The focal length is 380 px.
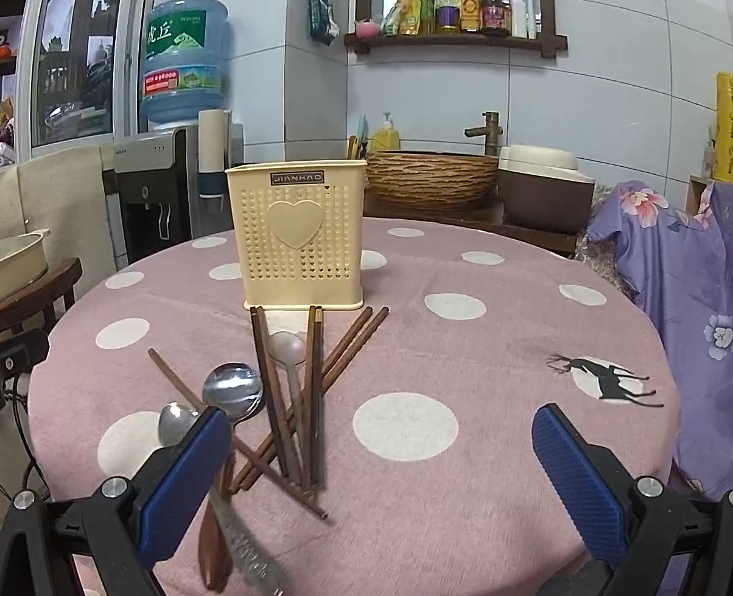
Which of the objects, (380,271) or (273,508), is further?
(380,271)

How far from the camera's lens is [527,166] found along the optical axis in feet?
2.34

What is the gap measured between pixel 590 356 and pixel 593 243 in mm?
535

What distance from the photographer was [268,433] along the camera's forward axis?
23.3 centimetres

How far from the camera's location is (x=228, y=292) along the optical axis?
454 mm

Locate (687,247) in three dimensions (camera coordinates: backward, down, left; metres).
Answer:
(-0.606, -0.117, -0.717)

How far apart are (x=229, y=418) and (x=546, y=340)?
0.29 meters

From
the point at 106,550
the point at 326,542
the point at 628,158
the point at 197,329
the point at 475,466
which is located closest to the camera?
the point at 106,550

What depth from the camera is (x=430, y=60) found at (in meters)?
1.11

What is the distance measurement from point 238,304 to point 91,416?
0.720 feet

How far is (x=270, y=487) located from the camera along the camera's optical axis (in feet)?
0.62

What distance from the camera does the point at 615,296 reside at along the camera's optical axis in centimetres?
43.9

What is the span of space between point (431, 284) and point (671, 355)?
57.5 centimetres

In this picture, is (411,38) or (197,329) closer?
(197,329)

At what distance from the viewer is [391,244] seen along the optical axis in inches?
25.35

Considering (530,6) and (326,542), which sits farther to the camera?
(530,6)

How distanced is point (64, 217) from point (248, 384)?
1027mm

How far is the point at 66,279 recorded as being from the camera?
0.51 metres

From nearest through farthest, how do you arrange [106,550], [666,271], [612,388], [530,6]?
[106,550]
[612,388]
[666,271]
[530,6]

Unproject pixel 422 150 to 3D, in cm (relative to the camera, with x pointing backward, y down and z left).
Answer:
(-125.0, -52.7, -19.5)

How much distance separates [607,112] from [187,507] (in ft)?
4.53

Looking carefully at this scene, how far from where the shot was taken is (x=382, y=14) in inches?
43.44

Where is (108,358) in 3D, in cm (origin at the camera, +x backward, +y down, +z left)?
(-30.5, 5.9, 25.7)
